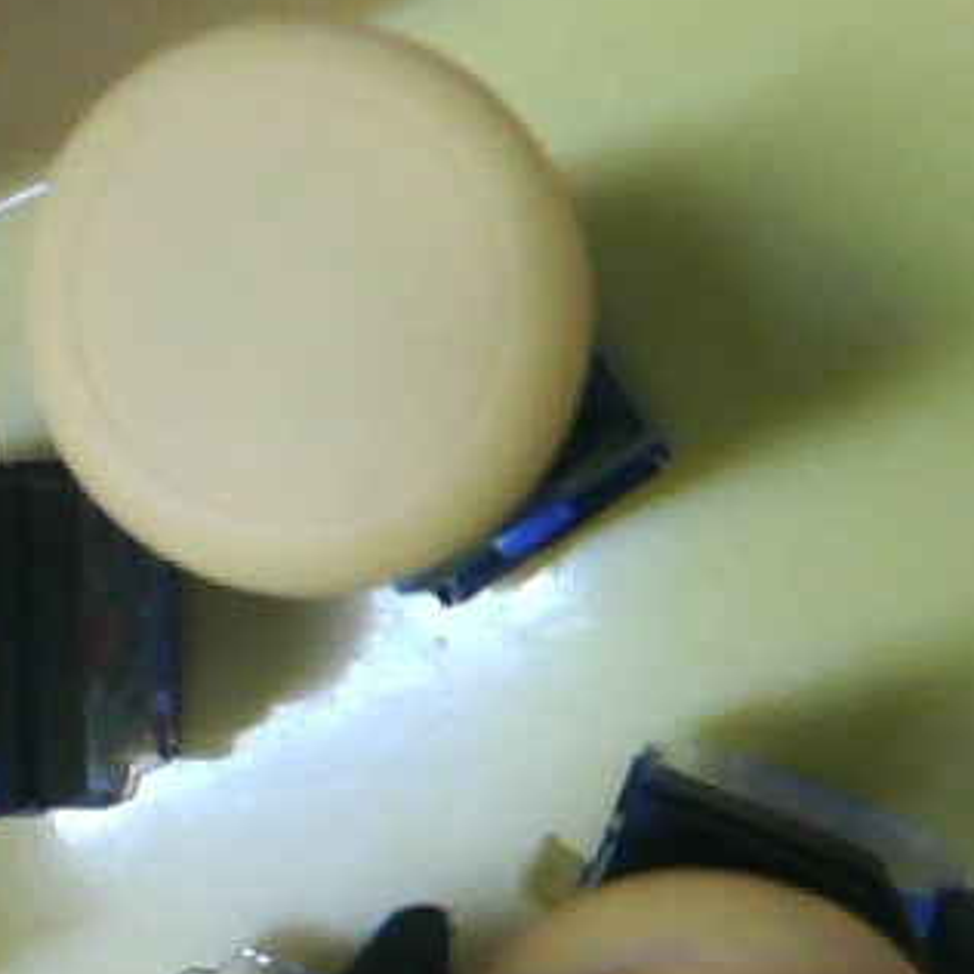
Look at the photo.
Grasp planning: width of the yellow button at pixel x=312, y=285? Use a full sentence. -> The breadth of the yellow button at pixel x=312, y=285 is about 3.8 centimeters.
Looking at this photo, what's the depth of the yellow button at pixel x=312, y=285? Use a full sentence. -> Looking through the camera, the yellow button at pixel x=312, y=285 is about 10.2 centimeters away.
